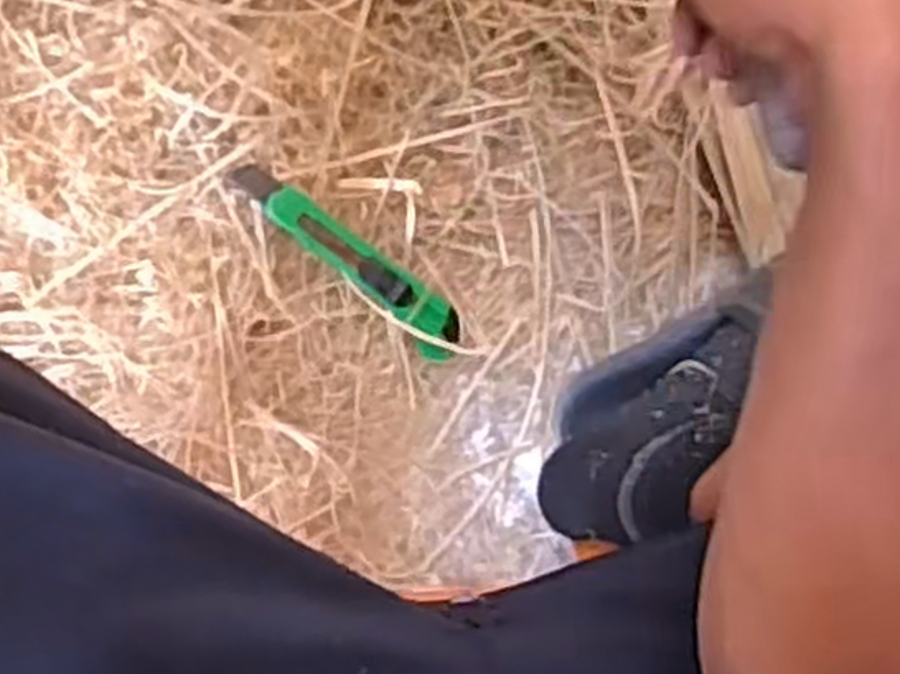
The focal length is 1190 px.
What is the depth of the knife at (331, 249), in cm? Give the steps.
Edge pixels: (244, 165), (456, 351)
Real size across the view: about 16.8 cm
Size in pixels = sqrt((456 - 244)^2 + (351 - 165)^2) = 282 px
Distance = focal length * real size / size in pixels = 1190 * 16.8 / 282 = 70.9 cm
